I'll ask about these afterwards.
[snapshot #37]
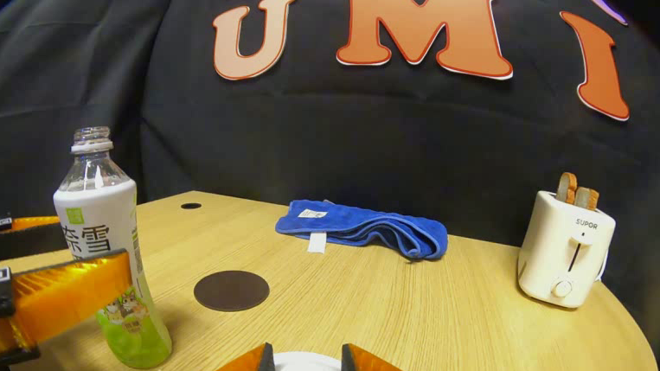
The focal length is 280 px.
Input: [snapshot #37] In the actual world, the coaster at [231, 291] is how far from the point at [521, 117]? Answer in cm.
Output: around 56.5 cm
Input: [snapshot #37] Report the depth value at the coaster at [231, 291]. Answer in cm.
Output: around 28.7 cm
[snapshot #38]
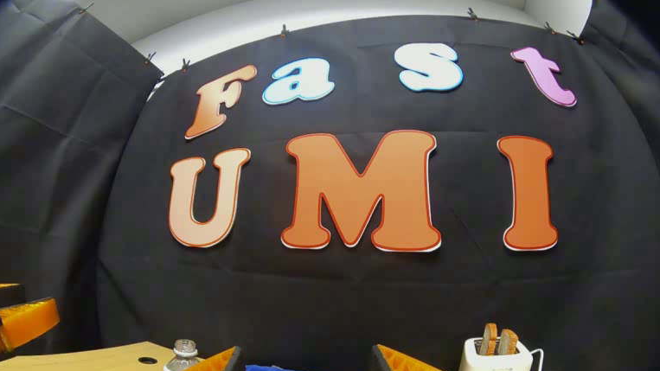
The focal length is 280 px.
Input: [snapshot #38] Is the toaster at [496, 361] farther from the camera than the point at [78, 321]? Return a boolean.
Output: false
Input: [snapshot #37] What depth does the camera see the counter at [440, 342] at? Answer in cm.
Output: around 21.5 cm
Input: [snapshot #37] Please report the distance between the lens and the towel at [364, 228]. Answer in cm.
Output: around 47.4 cm
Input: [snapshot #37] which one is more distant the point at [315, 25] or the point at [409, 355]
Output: the point at [315, 25]
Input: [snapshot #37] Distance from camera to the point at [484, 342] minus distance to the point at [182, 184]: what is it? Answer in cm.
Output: around -57.3 cm
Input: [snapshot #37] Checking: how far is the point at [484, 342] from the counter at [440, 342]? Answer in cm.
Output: around 5.2 cm
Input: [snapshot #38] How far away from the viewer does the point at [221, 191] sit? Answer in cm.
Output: around 68.2 cm
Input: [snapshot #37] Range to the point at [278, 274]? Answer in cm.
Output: around 34.0 cm
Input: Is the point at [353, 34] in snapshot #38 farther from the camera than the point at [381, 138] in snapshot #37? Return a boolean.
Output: true
